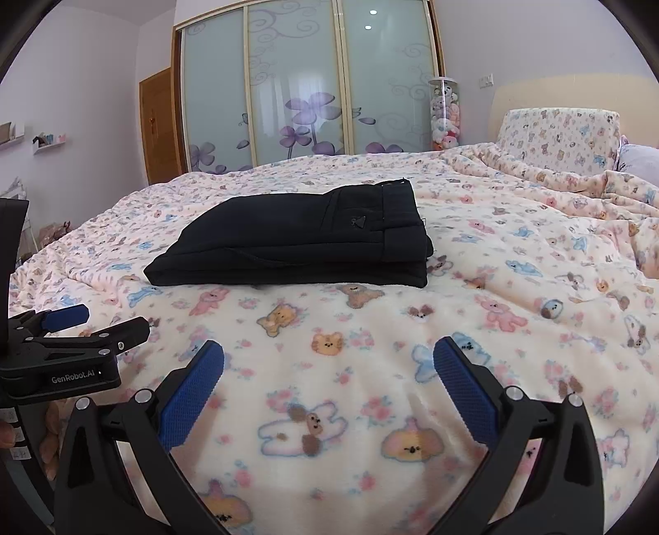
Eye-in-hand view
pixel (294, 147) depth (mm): 2066
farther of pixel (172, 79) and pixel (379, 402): pixel (172, 79)
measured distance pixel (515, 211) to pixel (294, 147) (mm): 2056
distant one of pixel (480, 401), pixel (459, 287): pixel (459, 287)
